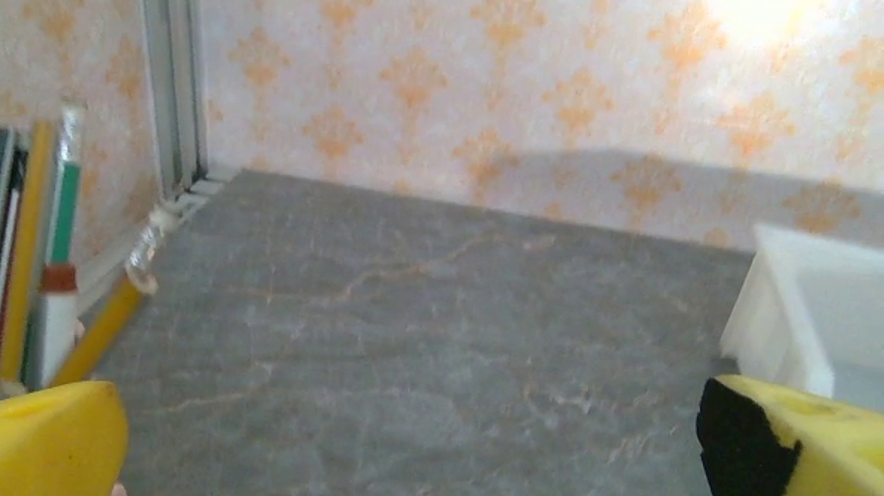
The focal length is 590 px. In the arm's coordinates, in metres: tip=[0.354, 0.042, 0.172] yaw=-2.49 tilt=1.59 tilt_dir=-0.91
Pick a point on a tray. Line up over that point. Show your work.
Tray: at (824, 318)
Going straight down, the gripper lands: below the image
Gap right in the image ~ 0.268 m
Gap up in the image ~ 0.224 m
Image right, in the arm's axes = (cos(yaw), sin(yaw)) = (cos(-2.49), sin(-2.49)) = (-0.795, -0.606)
Image up, in the arm's axes = (-sin(yaw), cos(yaw)) = (0.606, -0.795)
Move = gap right * image right + gap up * image up = 0.268 * (-0.795, -0.606) + 0.224 * (0.606, -0.795) = (-0.077, -0.340) m
Target = tip + move = (0.354, 0.042) + (-0.077, -0.340) = (0.277, -0.298) m
Distance to move = sqrt((-0.077)**2 + (-0.340)**2) = 0.349 m
Lined up before moving (within 0.02 m)? 0.349 >= 0.02, so no
